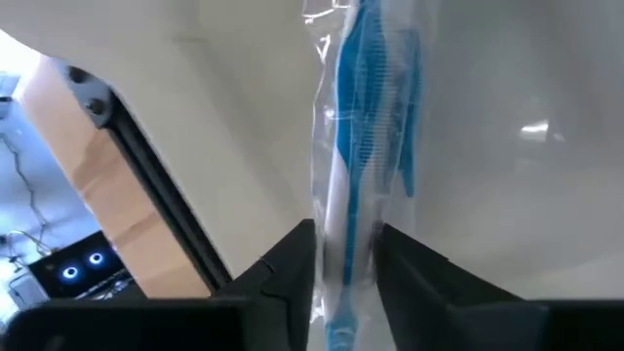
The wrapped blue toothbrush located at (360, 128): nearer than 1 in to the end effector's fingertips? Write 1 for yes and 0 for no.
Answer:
0
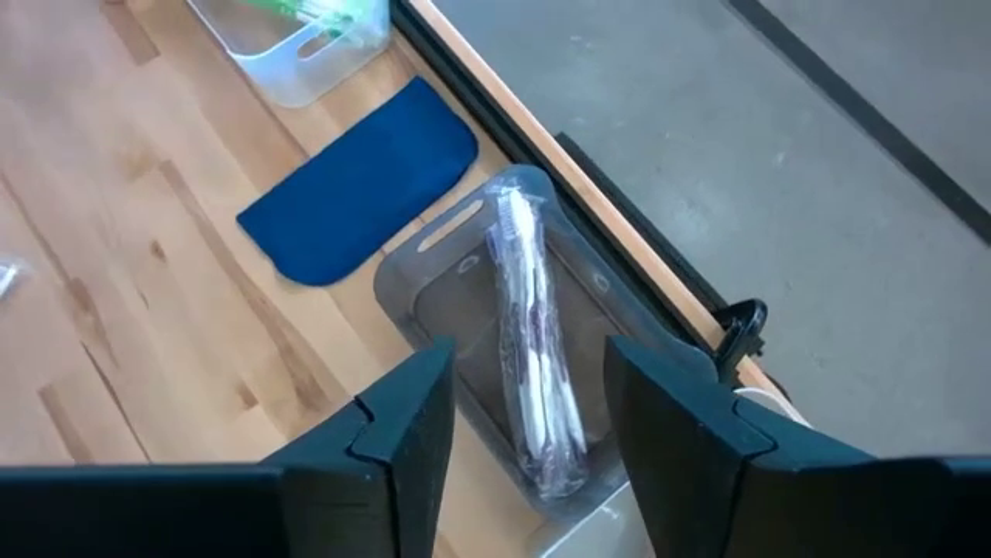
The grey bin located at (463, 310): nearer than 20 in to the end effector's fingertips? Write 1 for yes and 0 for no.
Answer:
1
